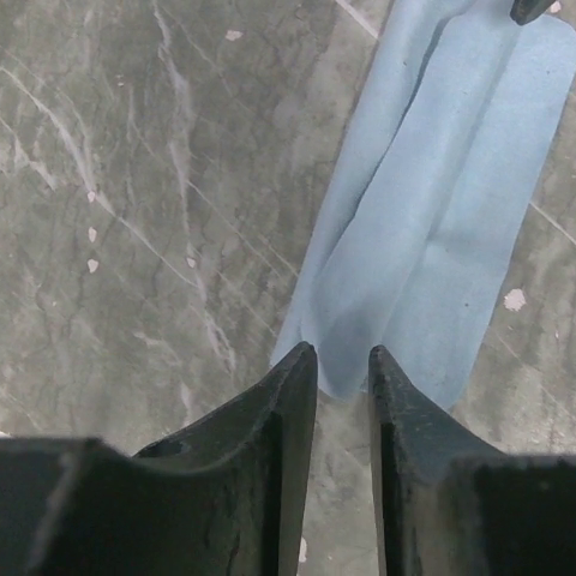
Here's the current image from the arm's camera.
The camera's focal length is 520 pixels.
Prompt: Could you work out how far sideways the hand must move to line up with the light-blue cloth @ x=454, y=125?
Response: Right by 0.034 metres

Prompt: Quick one: depth of the light-blue cloth?
Response: Around 0.162 metres

